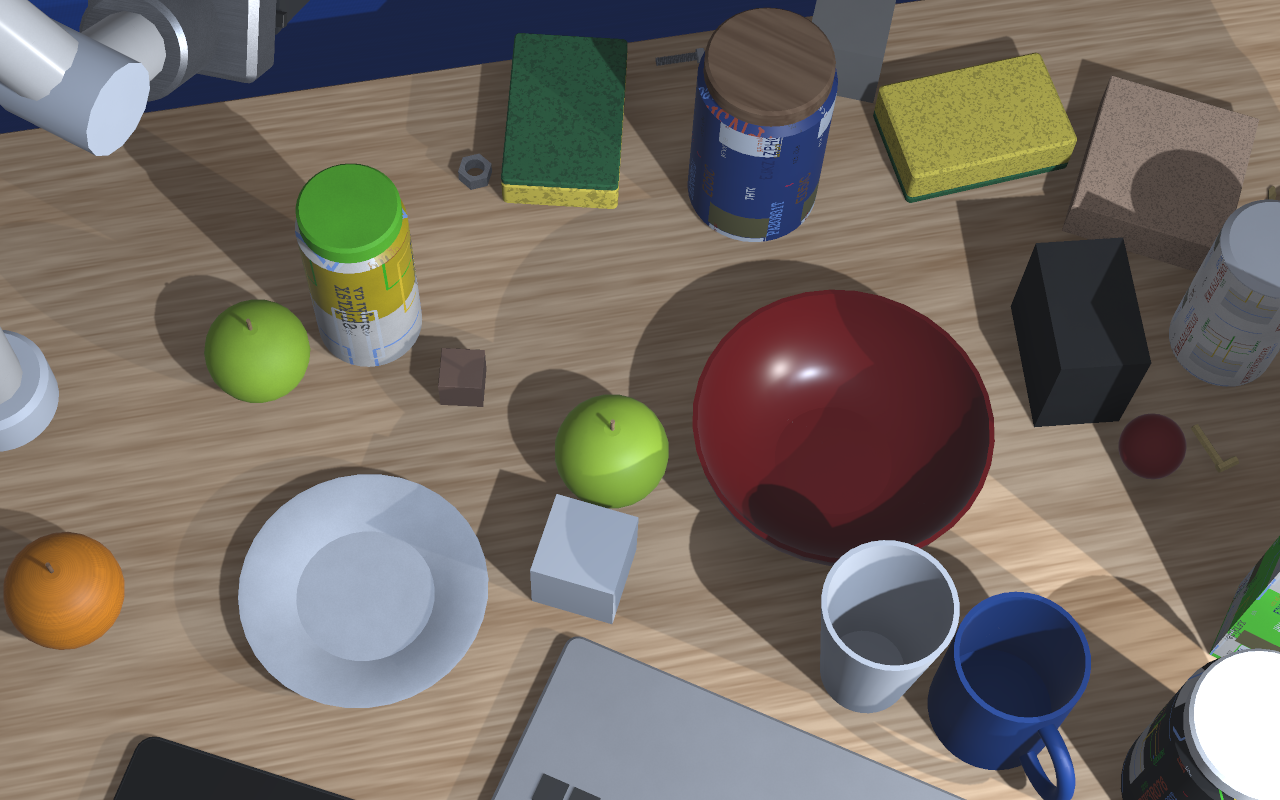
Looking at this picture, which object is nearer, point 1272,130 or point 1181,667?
point 1181,667

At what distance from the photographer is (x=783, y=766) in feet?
3.737

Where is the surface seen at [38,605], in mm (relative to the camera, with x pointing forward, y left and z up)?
(1121, 333, -114)

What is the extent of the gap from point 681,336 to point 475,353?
13.2 centimetres

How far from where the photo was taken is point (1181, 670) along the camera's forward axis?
3.881ft

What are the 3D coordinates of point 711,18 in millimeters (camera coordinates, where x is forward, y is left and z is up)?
(1609, -57, 303)

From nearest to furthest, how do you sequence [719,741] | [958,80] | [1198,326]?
[719,741], [1198,326], [958,80]

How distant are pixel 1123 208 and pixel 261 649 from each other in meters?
0.598

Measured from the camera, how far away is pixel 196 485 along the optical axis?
47.91 inches

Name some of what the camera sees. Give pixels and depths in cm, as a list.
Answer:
- cube (856, 42): 131.1 cm

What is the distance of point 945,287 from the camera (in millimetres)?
1291

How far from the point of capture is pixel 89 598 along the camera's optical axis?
1.128m

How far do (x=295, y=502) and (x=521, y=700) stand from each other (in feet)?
0.586

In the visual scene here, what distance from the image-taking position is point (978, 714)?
1.086 meters

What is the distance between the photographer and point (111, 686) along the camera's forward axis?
1161mm

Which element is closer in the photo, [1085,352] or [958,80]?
[1085,352]

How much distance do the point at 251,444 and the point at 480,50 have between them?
1.576 ft

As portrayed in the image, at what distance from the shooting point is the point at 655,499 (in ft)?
4.007
